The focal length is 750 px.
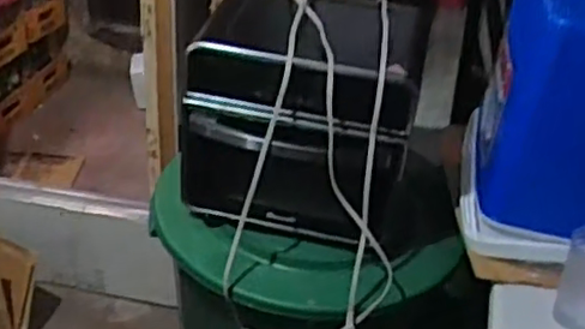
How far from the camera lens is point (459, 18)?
6.934 feet

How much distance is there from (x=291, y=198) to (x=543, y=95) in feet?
1.278

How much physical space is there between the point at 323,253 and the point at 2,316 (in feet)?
2.930

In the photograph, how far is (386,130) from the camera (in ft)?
3.482

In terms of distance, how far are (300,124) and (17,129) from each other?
160.5 centimetres

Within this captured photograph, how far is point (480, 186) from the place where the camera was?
1.182 metres

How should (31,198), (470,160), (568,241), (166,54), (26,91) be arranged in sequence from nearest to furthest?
(568,241) < (470,160) < (166,54) < (31,198) < (26,91)

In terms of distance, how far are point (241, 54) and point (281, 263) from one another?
339mm

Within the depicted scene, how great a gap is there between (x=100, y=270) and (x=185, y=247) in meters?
0.768

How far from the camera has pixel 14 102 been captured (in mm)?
2411

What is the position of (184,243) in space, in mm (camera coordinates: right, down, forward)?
(-177, 128, 1220)

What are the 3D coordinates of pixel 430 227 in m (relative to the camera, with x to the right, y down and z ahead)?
(0.219, 0.100, 1.205)

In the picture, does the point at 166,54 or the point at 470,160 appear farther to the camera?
the point at 166,54

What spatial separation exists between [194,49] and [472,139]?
20.05 inches

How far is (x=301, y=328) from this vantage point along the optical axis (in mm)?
1178

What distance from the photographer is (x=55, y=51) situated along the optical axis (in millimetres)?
2687

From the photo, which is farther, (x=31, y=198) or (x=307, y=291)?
(x=31, y=198)

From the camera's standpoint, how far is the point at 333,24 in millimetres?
1182

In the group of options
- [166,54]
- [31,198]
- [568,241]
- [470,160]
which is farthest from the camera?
[31,198]

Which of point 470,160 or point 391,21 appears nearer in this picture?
point 391,21

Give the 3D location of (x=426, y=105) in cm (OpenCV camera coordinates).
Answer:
(30.8, -13.7, 177.4)

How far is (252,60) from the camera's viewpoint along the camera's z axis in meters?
1.078

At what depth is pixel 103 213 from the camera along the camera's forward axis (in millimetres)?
1863
